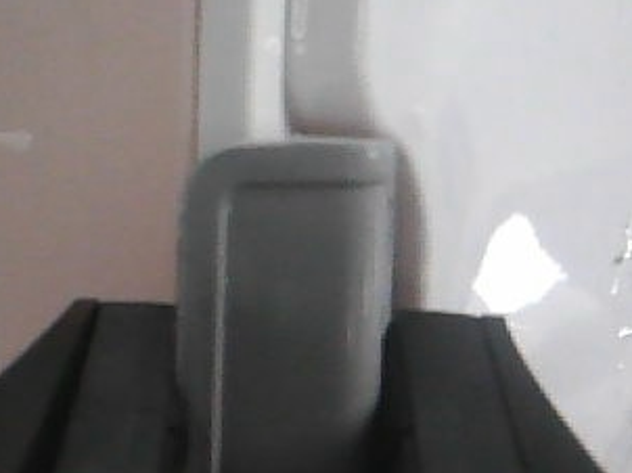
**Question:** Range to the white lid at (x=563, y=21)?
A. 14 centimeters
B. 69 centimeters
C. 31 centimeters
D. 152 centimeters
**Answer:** A.

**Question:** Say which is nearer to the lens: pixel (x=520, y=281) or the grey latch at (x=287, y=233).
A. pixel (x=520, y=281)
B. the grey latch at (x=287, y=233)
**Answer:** B.

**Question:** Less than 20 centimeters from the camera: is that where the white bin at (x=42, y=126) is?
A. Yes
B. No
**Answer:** A.

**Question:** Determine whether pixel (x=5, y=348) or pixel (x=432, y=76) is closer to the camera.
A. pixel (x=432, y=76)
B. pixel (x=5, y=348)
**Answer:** A.

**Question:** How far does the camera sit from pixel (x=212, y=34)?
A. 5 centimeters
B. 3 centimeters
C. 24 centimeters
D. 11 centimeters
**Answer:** D.

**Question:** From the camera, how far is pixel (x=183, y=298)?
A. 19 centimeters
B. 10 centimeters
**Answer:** B.

